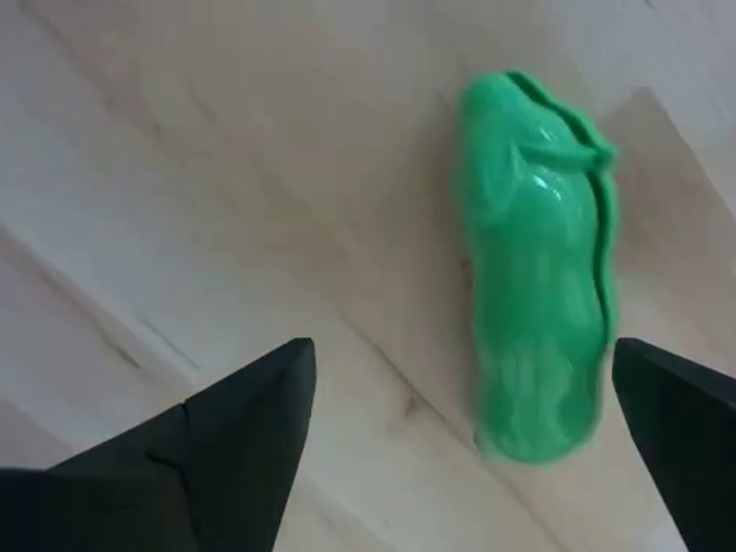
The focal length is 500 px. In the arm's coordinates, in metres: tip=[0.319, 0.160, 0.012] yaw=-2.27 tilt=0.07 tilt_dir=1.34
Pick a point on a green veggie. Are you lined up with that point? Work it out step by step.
Green veggie: at (538, 269)
Spot straight below the gripper: (480, 358)
Offset right in the image ≈ 0.010 m
Offset up in the image ≈ 0.024 m
Image right, in the arm's axes = (cos(yaw), sin(yaw)) = (cos(-2.27), sin(-2.27)) = (-0.644, -0.765)
Image up, in the arm's axes = (-sin(yaw), cos(yaw)) = (0.765, -0.644)
Move = offset right × image right + offset up × image up = 0.010 × (-0.644, -0.765) + 0.024 × (0.765, -0.644) = (0.012, -0.023) m
Target = tip + move = (0.319, 0.160) + (0.012, -0.023) = (0.331, 0.137) m
Length of the move = √(0.012² + (-0.023)²) = 0.026 m
Lined up (within 0.02 m)? 0.026 ≥ 0.02, so no
